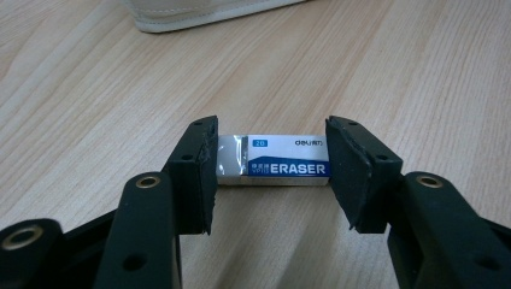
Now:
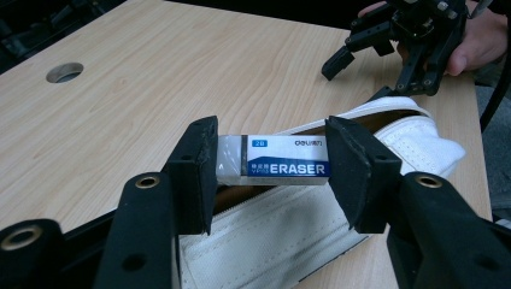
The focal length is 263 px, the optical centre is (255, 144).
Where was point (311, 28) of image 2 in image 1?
out of view
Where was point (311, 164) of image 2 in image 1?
moved
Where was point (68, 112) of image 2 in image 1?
out of view
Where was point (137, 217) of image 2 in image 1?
on the gripper
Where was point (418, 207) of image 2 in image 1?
on the gripper
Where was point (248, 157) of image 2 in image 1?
moved
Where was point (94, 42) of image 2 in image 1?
out of view
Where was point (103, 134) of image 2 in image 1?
out of view
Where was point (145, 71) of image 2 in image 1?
out of view
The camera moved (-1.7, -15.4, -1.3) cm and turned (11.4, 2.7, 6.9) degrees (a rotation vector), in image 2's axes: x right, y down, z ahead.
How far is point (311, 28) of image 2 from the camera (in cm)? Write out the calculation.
Match in image 1: out of view, so can't triangulate
Estimated depth ≈ 41.9 cm
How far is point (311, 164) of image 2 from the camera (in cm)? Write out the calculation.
Match in image 1: it moved, so can't triangulate
Estimated depth ≈ 9.4 cm
